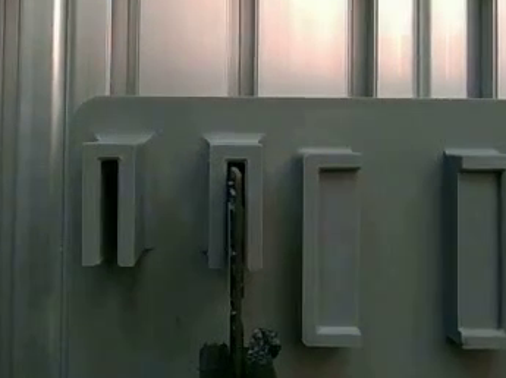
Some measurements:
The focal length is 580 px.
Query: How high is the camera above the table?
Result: 7.6 inches
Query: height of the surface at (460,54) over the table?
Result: 0.0 inches
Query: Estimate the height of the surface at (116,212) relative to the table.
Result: 0.8 inches
